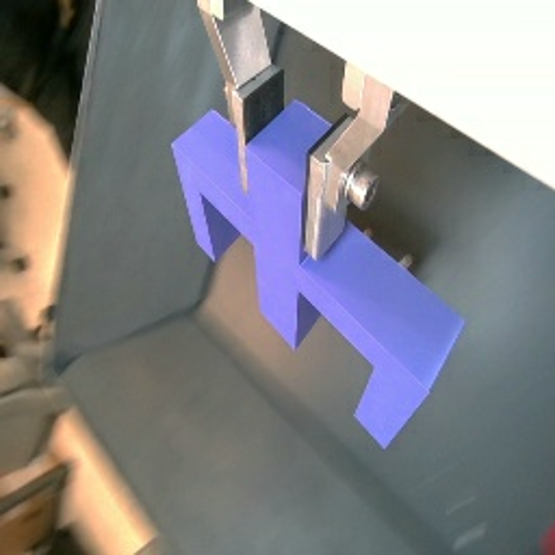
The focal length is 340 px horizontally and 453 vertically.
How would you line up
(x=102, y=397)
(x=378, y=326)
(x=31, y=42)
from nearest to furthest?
(x=378, y=326), (x=102, y=397), (x=31, y=42)

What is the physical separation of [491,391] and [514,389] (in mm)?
21

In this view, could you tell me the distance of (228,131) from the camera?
0.180 meters

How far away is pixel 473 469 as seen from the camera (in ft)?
1.220

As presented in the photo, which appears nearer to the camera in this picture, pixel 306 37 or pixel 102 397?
pixel 306 37

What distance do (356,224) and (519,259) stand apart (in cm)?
16.8

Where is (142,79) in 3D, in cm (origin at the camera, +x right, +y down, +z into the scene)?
(-15.5, -17.8, 40.2)

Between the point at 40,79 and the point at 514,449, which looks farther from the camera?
the point at 40,79

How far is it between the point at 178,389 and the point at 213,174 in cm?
38.8

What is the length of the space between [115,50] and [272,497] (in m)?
0.440

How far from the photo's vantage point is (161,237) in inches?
19.64

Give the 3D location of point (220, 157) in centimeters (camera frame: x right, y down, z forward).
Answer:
(-2.6, -4.6, 17.3)

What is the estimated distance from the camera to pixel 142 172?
449mm

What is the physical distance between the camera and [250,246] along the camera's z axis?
1.629 feet

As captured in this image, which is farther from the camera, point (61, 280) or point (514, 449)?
point (61, 280)

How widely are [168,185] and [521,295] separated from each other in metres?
0.437

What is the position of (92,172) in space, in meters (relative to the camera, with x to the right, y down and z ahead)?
(-0.217, -0.095, 0.408)

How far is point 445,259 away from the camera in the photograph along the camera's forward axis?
1.214 ft

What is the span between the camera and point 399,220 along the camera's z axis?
15.36 inches

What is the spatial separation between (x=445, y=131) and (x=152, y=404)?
1.523 feet

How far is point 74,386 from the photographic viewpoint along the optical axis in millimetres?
505

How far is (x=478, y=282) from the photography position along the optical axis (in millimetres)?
356

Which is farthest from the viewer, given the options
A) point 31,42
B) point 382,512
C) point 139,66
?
point 31,42
